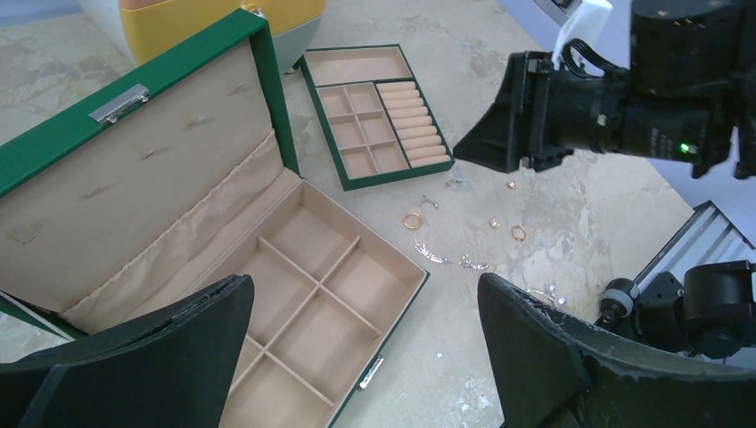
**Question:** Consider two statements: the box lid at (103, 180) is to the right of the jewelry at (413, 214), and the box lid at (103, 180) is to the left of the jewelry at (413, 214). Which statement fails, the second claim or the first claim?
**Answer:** the first claim

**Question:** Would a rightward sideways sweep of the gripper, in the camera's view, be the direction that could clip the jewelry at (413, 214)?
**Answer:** yes

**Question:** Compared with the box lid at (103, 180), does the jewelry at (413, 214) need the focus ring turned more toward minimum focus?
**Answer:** no

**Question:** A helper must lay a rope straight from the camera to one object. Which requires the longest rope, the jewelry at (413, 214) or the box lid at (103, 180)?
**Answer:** the jewelry

